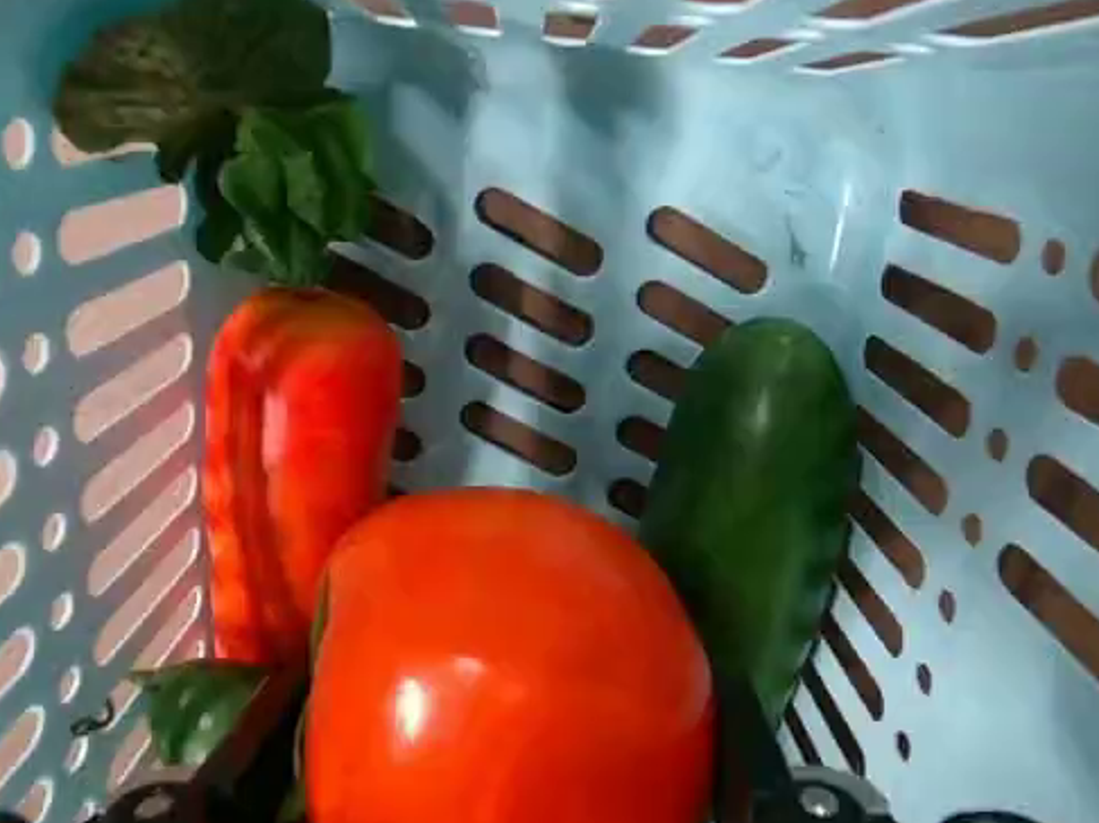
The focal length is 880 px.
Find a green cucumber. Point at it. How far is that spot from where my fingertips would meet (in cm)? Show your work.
Where the fingertips would meet: at (513, 697), depth ≈ 15.6 cm
Green cucumber: at (749, 487), depth ≈ 19.3 cm
Ahead = object depth - fingertip depth = 19.3 - 15.6 = 3.7 cm
Right of the fingertips ≈ 5.0 cm
Down from the fingertips ≈ -3.3 cm
Distance = √(ahead² + right² + down²) = √(3.7² + 5.0² + (-3.3)²) = 7.0 cm
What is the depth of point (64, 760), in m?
0.166
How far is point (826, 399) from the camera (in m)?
0.193
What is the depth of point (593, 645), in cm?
11.7
